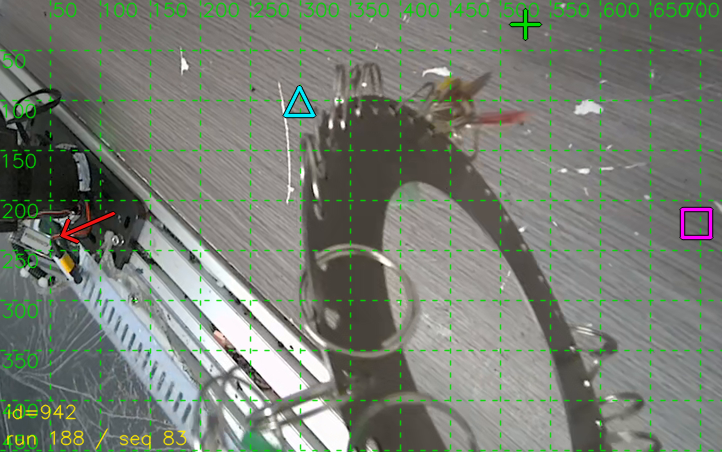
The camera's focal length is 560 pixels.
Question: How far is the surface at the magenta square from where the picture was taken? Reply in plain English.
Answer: Judging by eye, the surface at the magenta square is 29.0 centimeters from the camera.

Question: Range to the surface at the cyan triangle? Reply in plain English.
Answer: Looking through the camera, the surface at the cyan triangle is about 37.6 centimeters away.

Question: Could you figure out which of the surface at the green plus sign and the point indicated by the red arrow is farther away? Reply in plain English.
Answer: Of the surface at the green plus sign and the point indicated by the red arrow, the one sitting further away is the point indicated by the red arrow.

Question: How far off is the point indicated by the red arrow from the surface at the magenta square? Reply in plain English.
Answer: The estimated distance from the point indicated by the red arrow to the surface at the magenta square is 43.5 centimeters.

